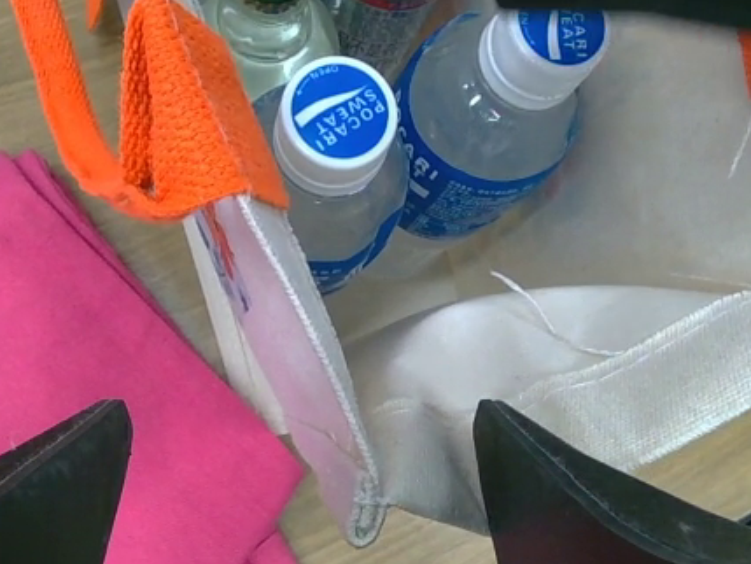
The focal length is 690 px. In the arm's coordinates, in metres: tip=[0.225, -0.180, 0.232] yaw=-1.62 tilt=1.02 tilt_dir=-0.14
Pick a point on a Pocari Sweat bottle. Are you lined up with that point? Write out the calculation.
Pocari Sweat bottle: at (329, 125)
Where the gripper would land if it went straight down: (299, 417)
Offset right in the picture ≈ 0.009 m
Offset up in the picture ≈ 0.071 m
Picture right, in the arm's axes = (cos(yaw), sin(yaw)) = (cos(-1.62), sin(-1.62)) = (-0.049, -0.999)
Picture up, in the arm's axes = (-sin(yaw), cos(yaw)) = (0.999, -0.049)
Move = offset right * picture right + offset up * picture up = 0.009 * (-0.049, -0.999) + 0.071 * (0.999, -0.049) = (0.070, -0.012) m
Target = tip + move = (0.225, -0.180) + (0.070, -0.012) = (0.295, -0.192) m
Distance to move = sqrt(0.070^2 + (-0.012)^2) = 0.071 m
Lined up (within 0.02 m)? 0.071 >= 0.02, so no
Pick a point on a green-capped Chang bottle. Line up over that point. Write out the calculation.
Green-capped Chang bottle: at (266, 11)
Where the gripper would land if it went straight down: (299, 417)
Offset right in the picture ≈ -0.005 m
Offset up in the picture ≈ 0.128 m
Picture right, in the arm's axes = (cos(yaw), sin(yaw)) = (cos(-1.62), sin(-1.62)) = (-0.049, -0.999)
Picture up, in the arm's axes = (-sin(yaw), cos(yaw)) = (0.999, -0.049)
Move = offset right * picture right + offset up * picture up = -0.005 * (-0.049, -0.999) + 0.128 * (0.999, -0.049) = (0.128, -0.001) m
Target = tip + move = (0.225, -0.180) + (0.128, -0.001) = (0.353, -0.181) m
Distance to move = sqrt(0.128^2 + (-0.001)^2) = 0.128 m
Lined up before moving (within 0.02 m)? 0.128 >= 0.02, so no
